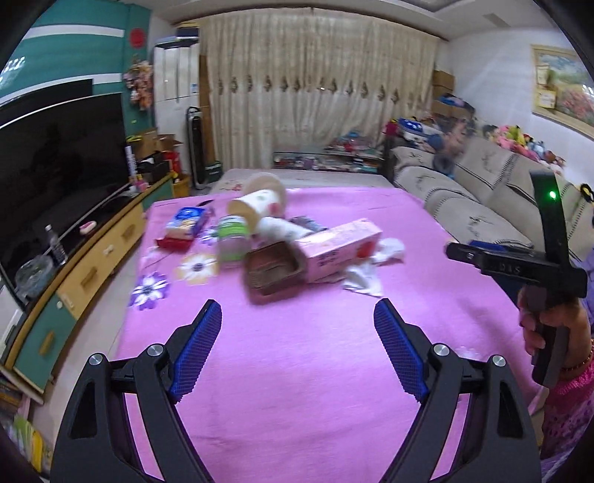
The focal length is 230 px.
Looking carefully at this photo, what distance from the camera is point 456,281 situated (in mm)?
308

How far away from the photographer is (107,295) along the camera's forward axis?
1097mm

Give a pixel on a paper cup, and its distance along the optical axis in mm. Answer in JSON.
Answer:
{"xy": [258, 208], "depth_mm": 362}

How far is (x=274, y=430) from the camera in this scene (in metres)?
0.15

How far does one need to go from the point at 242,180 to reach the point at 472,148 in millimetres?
2365

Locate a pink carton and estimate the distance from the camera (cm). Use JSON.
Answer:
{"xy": [340, 248], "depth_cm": 29.0}

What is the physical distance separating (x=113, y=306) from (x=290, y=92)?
2.81 metres

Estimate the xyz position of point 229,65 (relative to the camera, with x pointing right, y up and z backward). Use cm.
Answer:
(-78.7, 217.2, -205.7)

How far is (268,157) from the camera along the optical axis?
276.2 cm

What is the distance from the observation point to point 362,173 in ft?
8.04

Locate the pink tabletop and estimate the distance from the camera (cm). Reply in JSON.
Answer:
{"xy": [297, 390], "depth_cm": 18.5}

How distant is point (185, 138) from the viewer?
2.07 meters

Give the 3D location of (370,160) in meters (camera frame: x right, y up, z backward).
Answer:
(0.898, 1.006, -2.489)

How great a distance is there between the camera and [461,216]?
1.14 metres

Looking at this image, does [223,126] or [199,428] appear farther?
[223,126]

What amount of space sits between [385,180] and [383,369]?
2463 millimetres

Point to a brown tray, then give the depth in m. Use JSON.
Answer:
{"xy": [273, 273], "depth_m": 0.289}

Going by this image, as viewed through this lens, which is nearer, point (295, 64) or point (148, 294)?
point (148, 294)

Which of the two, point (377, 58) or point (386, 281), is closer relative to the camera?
point (386, 281)

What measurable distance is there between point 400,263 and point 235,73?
2.90 m

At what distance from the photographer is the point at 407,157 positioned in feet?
6.29
